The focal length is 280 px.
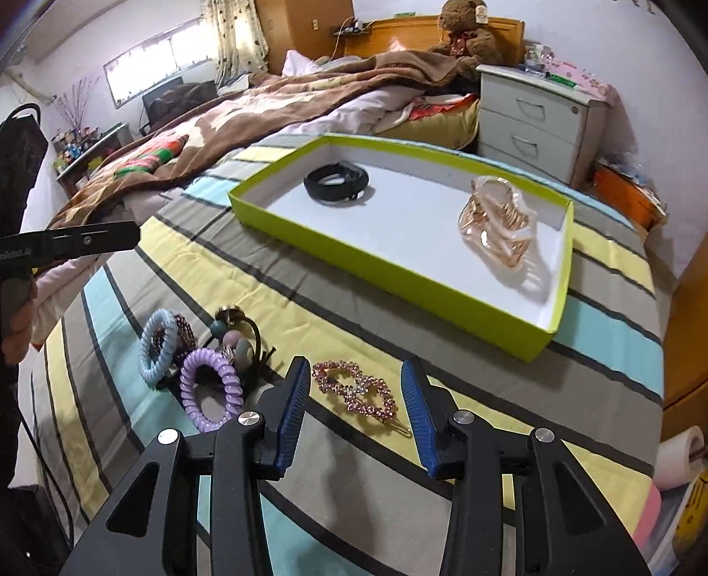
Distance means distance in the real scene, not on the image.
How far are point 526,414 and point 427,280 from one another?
9.2cm

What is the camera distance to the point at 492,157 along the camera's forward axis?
858 millimetres

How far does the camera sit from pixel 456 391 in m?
0.13

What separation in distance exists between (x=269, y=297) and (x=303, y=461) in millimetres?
112

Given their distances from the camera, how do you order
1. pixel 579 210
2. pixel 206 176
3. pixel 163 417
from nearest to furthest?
pixel 163 417
pixel 579 210
pixel 206 176

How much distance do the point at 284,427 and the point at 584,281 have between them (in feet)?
0.73

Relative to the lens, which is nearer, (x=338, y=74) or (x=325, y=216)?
(x=325, y=216)

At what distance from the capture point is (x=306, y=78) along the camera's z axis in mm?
1131

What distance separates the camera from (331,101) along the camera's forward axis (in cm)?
76.9

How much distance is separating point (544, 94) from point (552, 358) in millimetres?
863

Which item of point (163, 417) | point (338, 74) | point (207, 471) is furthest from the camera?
point (338, 74)

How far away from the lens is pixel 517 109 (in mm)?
645

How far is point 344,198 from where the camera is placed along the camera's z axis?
245mm

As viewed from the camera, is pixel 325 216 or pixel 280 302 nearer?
pixel 280 302

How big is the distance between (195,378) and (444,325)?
15.5 cm

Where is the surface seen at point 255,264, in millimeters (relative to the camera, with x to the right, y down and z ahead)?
(-79, -19, 214)

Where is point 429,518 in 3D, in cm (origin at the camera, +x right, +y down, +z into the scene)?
(3.5, 10.6, 9.3)

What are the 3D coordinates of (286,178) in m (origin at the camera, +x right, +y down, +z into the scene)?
(-0.074, -0.121, 0.284)

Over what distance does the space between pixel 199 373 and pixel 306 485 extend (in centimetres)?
9.1

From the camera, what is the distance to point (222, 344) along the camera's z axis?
16.9cm

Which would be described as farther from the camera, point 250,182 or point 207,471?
point 250,182

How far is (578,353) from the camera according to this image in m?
0.13

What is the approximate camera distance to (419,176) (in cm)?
26.6
